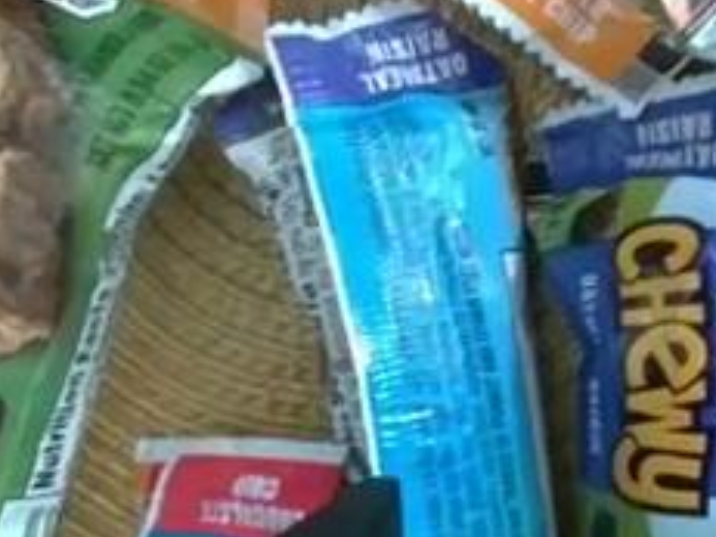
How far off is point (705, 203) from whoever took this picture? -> The depth is 12.0 centimeters.
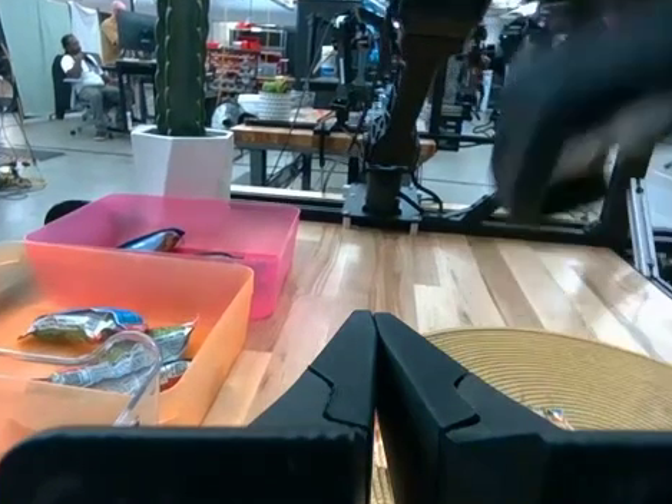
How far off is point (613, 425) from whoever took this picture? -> The depth is 34.5 centimeters.
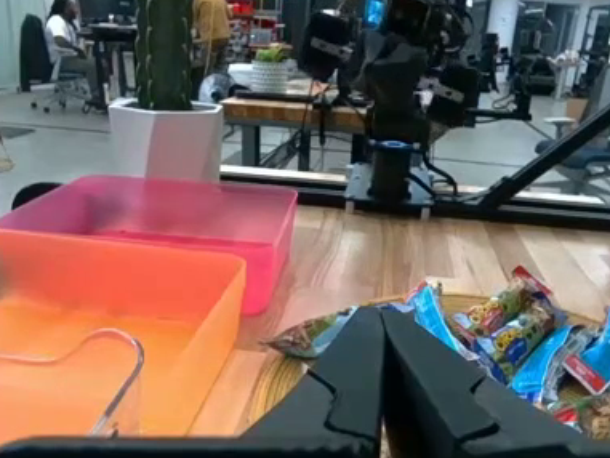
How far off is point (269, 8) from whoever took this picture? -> The depth is 396.1 centimeters.
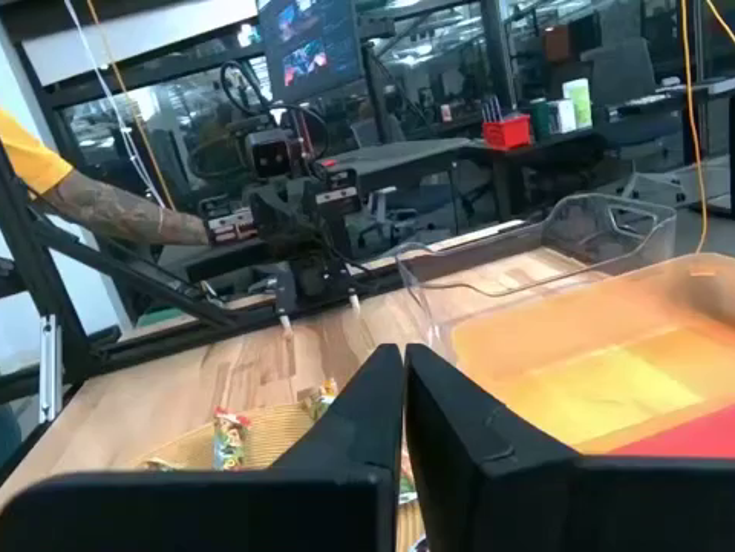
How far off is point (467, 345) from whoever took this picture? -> The depth is 44.9 centimeters.
